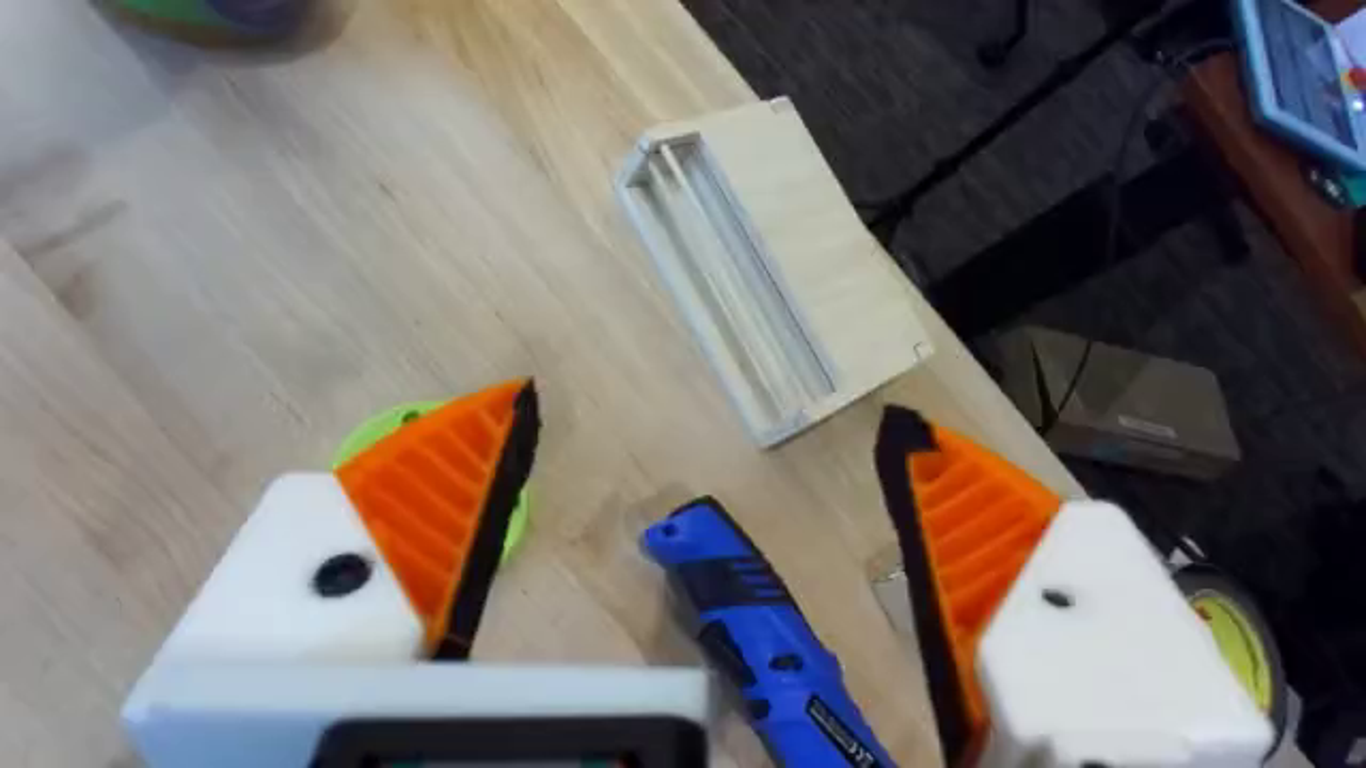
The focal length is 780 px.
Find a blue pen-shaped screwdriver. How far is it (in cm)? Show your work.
Pixel: (760, 638)
Endpoints: (728, 675), (808, 623)
Size in pixels = sqrt((808 - 728)**2 + (675 - 623)**2) = 95 px
Physical size ~ 4.7 cm
Depth = focal length * physical size / size in pixels = 780 * 4.7 / 95 = 38.6 cm
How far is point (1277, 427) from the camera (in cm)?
224.6
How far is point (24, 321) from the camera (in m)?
0.32
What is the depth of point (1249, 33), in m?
1.12
